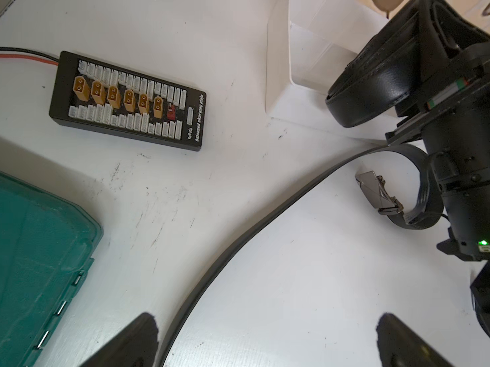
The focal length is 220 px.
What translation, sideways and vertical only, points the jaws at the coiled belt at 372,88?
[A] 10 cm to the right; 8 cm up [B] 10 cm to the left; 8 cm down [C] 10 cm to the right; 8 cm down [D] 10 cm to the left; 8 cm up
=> [A] 10 cm to the right; 8 cm up
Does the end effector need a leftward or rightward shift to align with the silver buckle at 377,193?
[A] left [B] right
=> [B] right
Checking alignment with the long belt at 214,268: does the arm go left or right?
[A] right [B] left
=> [B] left
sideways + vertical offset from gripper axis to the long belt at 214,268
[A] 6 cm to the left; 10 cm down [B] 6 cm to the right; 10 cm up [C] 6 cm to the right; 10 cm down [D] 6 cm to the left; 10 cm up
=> [A] 6 cm to the left; 10 cm down
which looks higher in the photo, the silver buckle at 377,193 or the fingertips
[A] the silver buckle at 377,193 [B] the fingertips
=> [A] the silver buckle at 377,193
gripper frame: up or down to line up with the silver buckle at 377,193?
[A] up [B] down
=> [B] down
